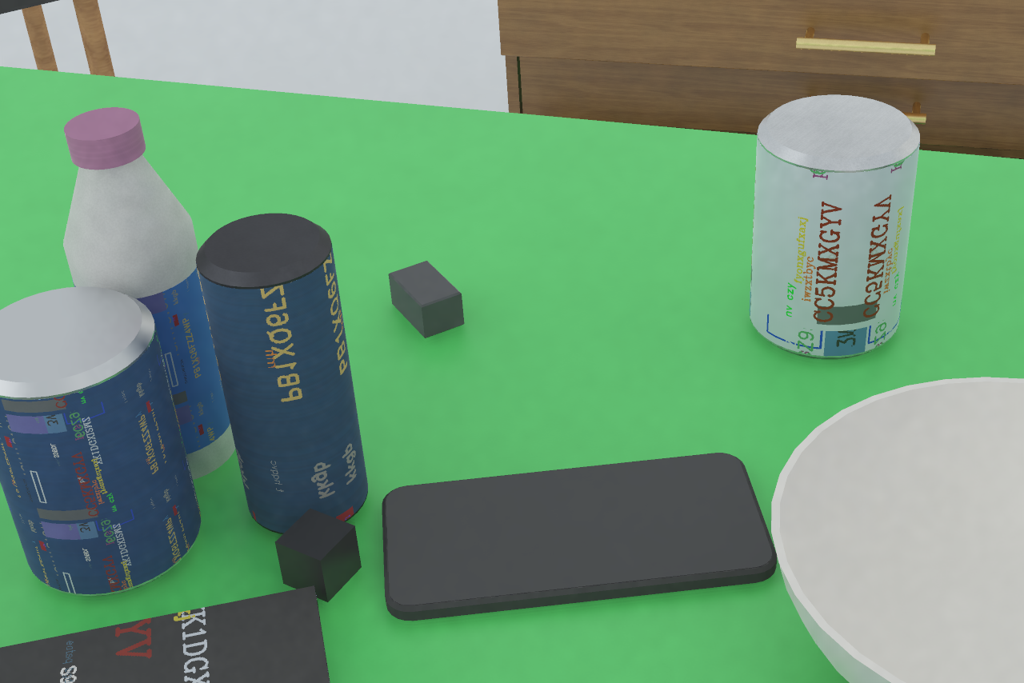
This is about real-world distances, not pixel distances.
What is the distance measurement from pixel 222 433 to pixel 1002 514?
1.114ft

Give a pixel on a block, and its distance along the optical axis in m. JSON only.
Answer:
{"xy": [318, 553], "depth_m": 0.573}

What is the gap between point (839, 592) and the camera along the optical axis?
54.6 cm

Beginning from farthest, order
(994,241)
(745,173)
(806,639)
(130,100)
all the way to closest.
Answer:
(130,100) > (745,173) > (994,241) > (806,639)

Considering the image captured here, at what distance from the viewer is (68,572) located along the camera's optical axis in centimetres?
58.2

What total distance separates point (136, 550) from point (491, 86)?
1921mm

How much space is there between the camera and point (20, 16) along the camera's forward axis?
2.82m

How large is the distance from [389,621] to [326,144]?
16.98 inches

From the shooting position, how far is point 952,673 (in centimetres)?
52.9

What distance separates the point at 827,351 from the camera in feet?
2.27

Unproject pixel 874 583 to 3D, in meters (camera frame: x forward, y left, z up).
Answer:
(0.560, -0.142, -0.094)

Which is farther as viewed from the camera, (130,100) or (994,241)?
(130,100)

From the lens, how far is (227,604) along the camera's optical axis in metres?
0.57

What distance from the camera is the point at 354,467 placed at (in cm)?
61.0

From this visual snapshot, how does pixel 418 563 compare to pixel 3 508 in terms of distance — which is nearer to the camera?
pixel 418 563

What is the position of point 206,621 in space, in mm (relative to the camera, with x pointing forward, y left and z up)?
(564, 120, -110)

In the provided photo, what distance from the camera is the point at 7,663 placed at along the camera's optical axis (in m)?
0.55
